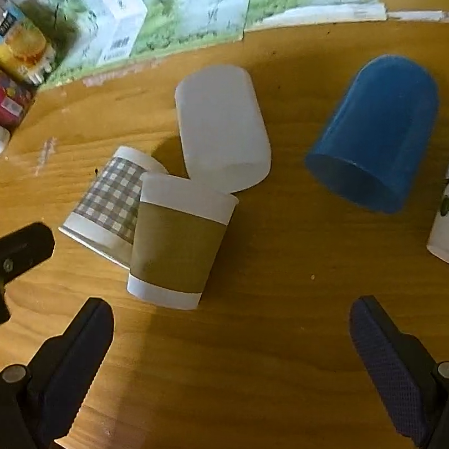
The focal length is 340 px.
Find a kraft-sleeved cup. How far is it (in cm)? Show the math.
Location: (182, 215)
Edges: (147, 301), (194, 181)
Apparent size = √((194 − 147)² + (301 − 181)²) = 129 px
Real size ≈ 8.3 cm
Distance from the camera = focal length × real size / apparent size = 340 × 8.3 / 129 = 21.9 cm
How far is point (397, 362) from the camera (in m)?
0.075
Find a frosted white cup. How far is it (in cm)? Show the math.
Location: (225, 145)
Edges: (181, 140), (262, 118)
Apparent size = √((262 − 181)² + (140 − 118)²) = 84 px
Real size ≈ 6.1 cm
Distance from the camera = focal length × real size / apparent size = 340 × 6.1 / 84 = 24.7 cm
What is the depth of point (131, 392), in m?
0.245
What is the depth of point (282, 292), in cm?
23.3
